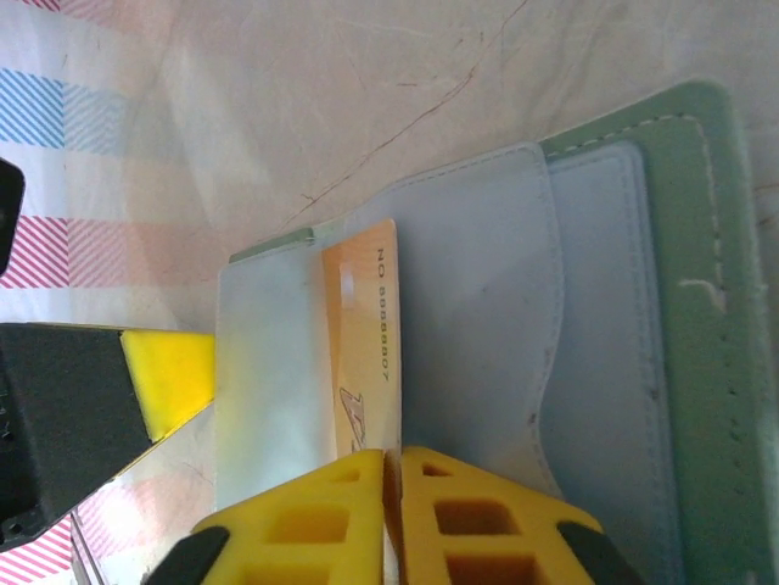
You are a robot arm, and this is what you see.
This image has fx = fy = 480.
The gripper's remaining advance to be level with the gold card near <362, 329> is 24 mm.
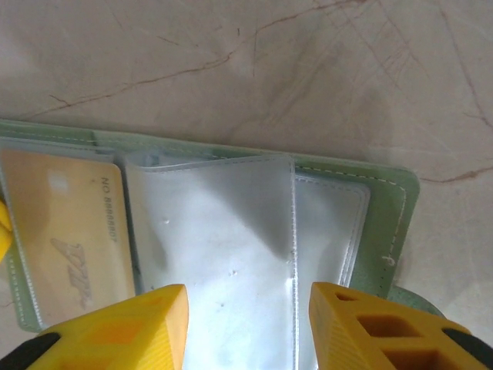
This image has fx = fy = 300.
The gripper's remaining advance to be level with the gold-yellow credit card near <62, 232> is 32 mm.
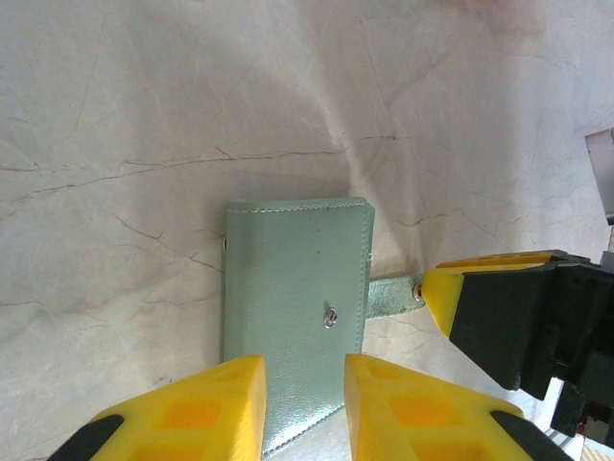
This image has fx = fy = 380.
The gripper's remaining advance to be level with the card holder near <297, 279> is 56 mm.
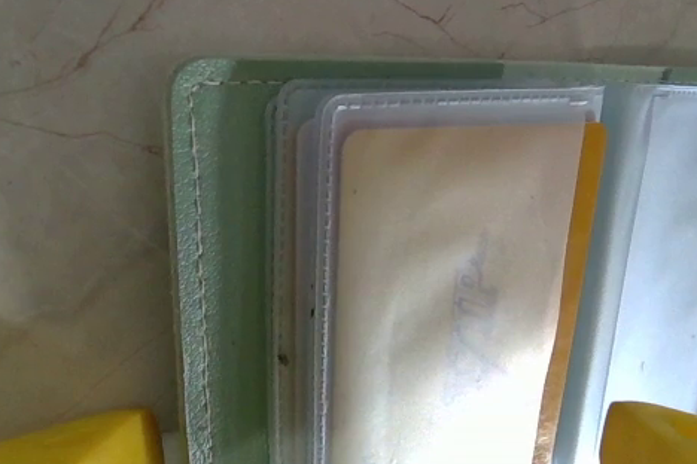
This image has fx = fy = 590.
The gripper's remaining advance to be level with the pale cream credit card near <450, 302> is 14 mm.
